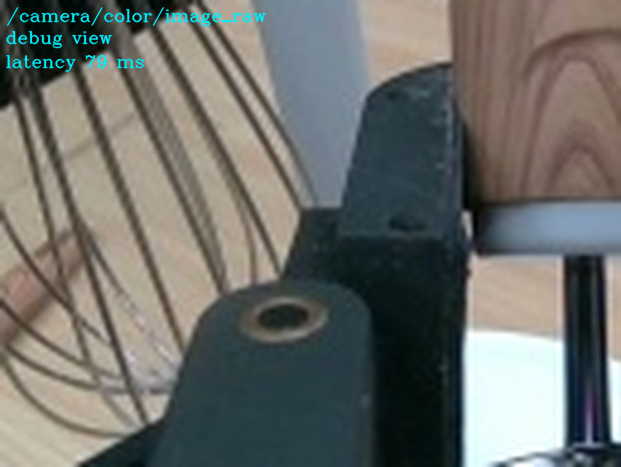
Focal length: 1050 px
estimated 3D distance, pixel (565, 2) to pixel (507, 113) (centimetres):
1.1
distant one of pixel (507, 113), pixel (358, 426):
pixel (507, 113)
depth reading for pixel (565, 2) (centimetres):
9.0
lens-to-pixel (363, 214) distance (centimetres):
8.0
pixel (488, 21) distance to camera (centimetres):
9.4
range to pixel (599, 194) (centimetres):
9.0
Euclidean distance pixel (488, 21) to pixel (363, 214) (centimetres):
2.6
